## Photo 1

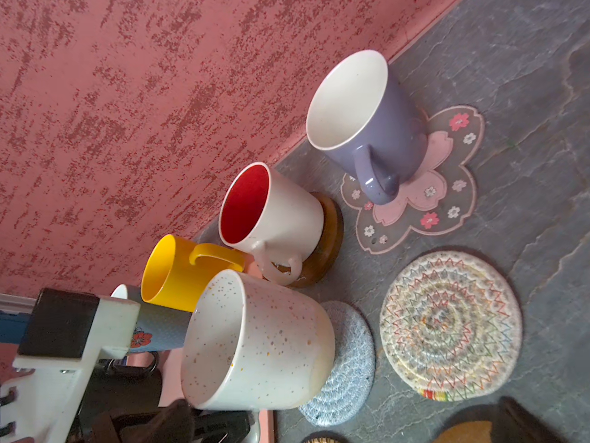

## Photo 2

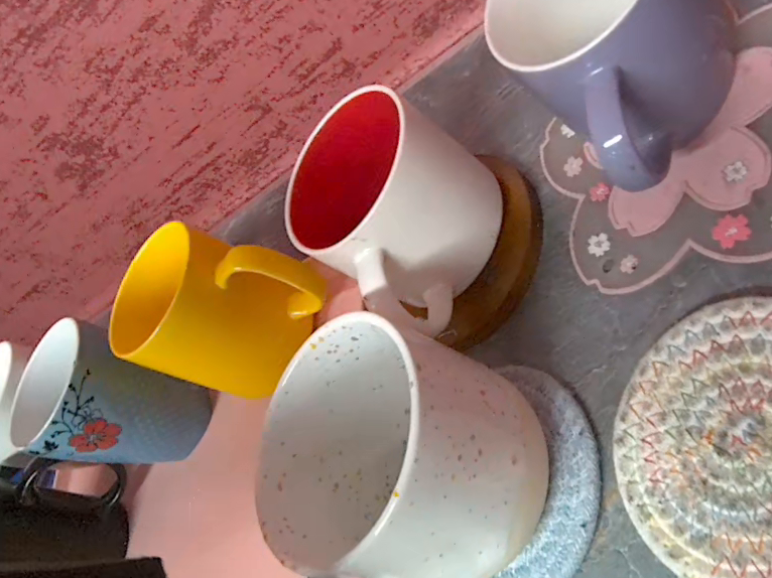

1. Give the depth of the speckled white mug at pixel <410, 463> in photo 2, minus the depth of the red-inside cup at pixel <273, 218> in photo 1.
-65 mm
